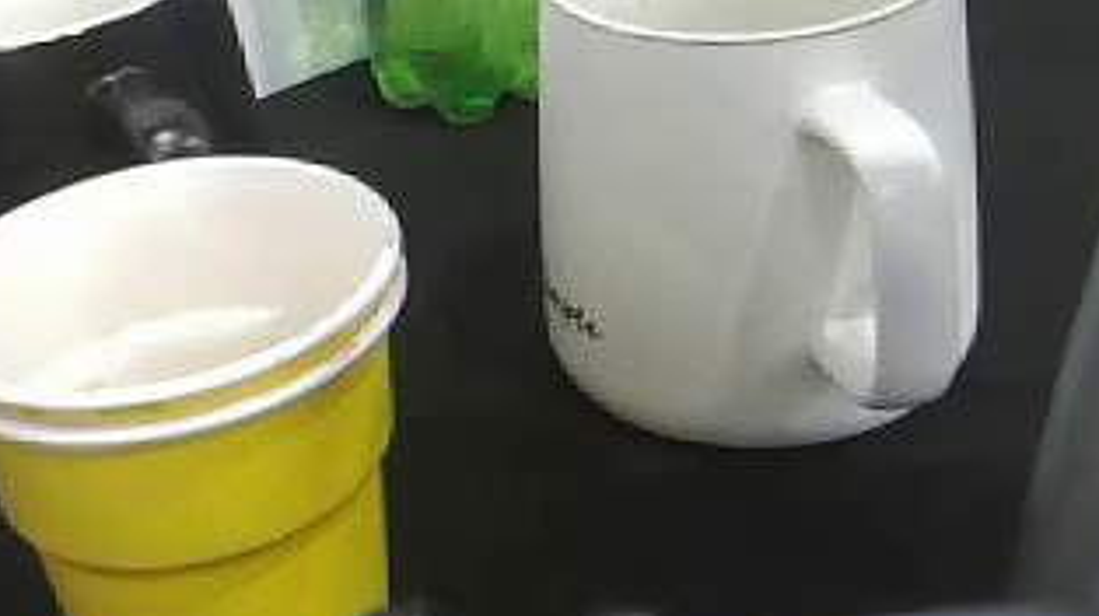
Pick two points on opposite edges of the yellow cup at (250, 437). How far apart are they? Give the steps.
Physical size ≈ 5.8 cm
Endpoints: (34, 551), (390, 364)
Size in the image = √((390 - 34)² + (551 - 364)²) = 402 px
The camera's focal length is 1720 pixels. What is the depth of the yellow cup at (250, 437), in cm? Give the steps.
Depth = focal length · physical size / size in the image = 1720 · 5.8 / 402 = 24.8 cm
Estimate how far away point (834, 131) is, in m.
0.296
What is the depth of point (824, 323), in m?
0.317
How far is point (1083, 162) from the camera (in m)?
0.424
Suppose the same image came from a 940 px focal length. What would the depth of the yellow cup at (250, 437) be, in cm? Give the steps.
Depth = focal length · physical size / size in the image = 940 · 5.8 / 402 = 13.6 cm
